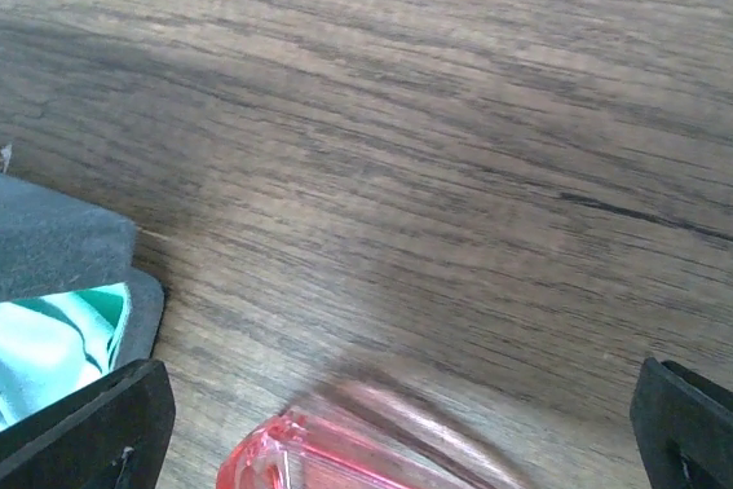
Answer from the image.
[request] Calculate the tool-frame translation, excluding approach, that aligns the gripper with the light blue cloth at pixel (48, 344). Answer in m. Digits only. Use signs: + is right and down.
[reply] -0.112, 0.035
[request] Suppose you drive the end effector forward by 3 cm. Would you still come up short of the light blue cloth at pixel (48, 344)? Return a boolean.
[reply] True
